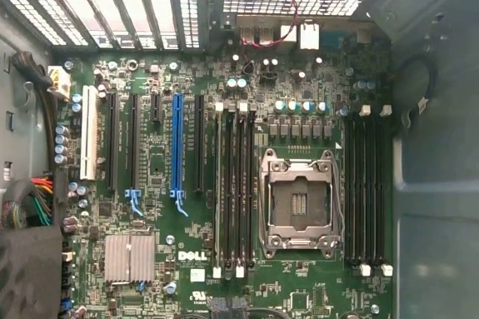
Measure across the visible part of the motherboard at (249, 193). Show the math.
True span ≈ 30.2 cm
Edge pixels: (68, 194), (390, 193)
Span in pixels = √((390 - 68)² + (194 - 193)²) = 322 px
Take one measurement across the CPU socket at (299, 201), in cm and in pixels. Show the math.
True span ≈ 8.4 cm
Edge pixels: (299, 159), (299, 249)
Span in pixels = 249 - 159 = 90 px
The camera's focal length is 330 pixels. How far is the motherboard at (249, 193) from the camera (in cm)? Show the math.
Depth = focal length · true span / span in pixels = 330 · 30.2 / 322 = 31.0 cm
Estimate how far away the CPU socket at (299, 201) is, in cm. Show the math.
Depth = focal length · true span / span in pixels = 330 · 8.4 / 90 = 30.8 cm
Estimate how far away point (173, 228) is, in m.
0.309
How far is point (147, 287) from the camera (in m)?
0.306
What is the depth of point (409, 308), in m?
0.288
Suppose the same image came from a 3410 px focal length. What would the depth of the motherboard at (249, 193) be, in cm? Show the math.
Depth = focal length · true span / span in pixels = 3410 · 30.2 / 322 = 319.8 cm
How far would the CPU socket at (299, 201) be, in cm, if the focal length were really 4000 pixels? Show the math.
Depth = focal length · true span / span in pixels = 4000 · 8.4 / 90 = 373.3 cm
